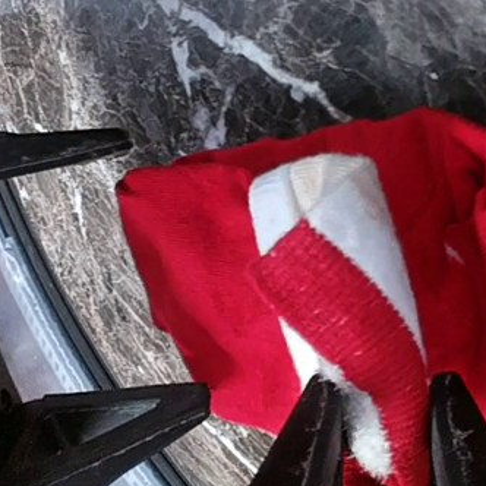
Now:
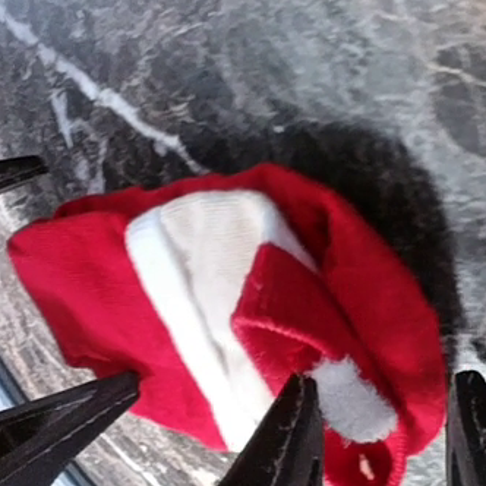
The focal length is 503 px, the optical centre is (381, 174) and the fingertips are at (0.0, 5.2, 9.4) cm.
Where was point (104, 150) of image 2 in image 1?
[230, 97]
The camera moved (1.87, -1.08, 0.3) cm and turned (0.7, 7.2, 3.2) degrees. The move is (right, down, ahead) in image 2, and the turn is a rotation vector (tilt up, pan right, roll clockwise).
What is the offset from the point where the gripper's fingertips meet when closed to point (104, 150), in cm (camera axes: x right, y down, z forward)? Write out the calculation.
In image 1: (230, 97)
Lens distortion: too large to triangulate
Estimated depth ≈ 13.4 cm
Right of the camera ≈ -8.3 cm
Down from the camera ≈ -0.7 cm
From the fingertips = (right, down, depth) - fingertips = (-8.3, -0.7, 13.4) - (0.0, 5.2, 9.4) = (-8.3, -5.9, 4.0) cm
If I closed now, would that point be between the fingertips? no
